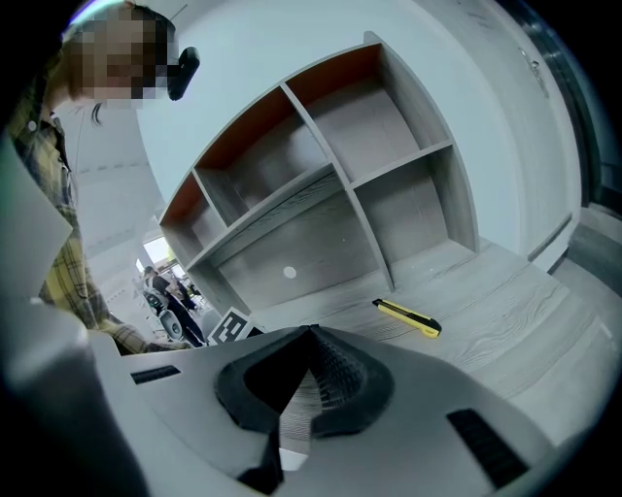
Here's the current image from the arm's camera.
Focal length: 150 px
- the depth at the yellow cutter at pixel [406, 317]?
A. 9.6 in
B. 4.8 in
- A
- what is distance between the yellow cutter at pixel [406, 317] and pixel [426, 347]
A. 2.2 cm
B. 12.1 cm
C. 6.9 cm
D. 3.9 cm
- C
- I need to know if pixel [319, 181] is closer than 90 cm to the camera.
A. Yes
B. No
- A
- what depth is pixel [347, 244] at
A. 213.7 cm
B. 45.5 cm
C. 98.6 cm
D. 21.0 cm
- B
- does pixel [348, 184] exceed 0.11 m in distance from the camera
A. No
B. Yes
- B
